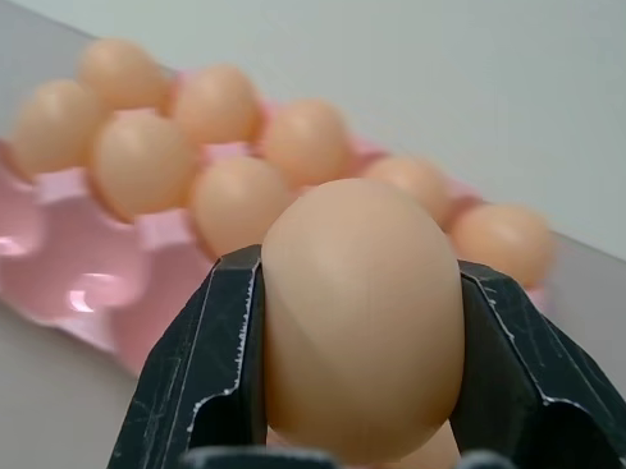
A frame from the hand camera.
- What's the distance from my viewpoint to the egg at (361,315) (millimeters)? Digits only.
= 74
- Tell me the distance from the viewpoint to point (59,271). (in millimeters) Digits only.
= 190
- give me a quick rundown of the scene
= A dark two-jaw gripper has an egg between its jaws, close to the camera. Behind it, out of focus, more light brown eggs sit in a pink tray with some empty slots. The background is plain pale grey.
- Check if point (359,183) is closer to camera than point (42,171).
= yes
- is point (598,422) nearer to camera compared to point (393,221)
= yes
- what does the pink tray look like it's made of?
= Shiny molded plastic
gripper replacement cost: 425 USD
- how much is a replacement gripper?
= A replacement gripper costs 425 USD.
